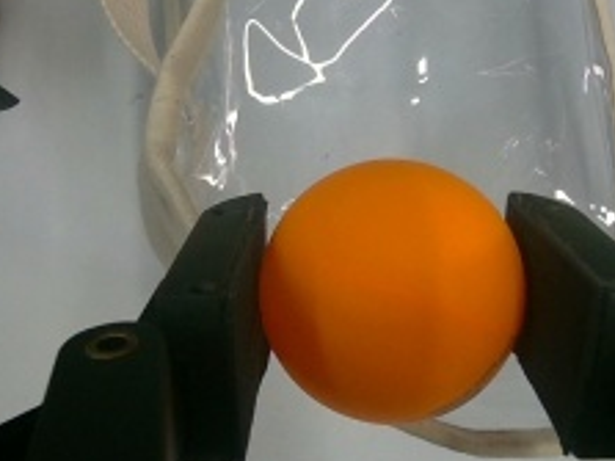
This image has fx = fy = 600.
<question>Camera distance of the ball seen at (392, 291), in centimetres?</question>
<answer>8.7 centimetres</answer>
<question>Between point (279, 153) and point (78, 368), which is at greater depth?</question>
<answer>point (279, 153)</answer>
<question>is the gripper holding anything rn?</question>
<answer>Yes, it's holding an orange ball between its jaws.</answer>
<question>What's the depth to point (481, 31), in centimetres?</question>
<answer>33.8 centimetres</answer>
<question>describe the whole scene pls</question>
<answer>A dark two-jaw gripper has a smooth orange ball between its fingers. Behind it is a clear, shiny plastic sheet or bag with beige edging, lying on a pale grey-white surface. A bit of something dark also shows at the left edge.</answer>
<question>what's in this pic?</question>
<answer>An orange ball between the dark jaws of a gripper, with clear plastic edged in beige on a pale surface behind it.</answer>
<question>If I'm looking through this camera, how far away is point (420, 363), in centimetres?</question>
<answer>8.7 centimetres</answer>
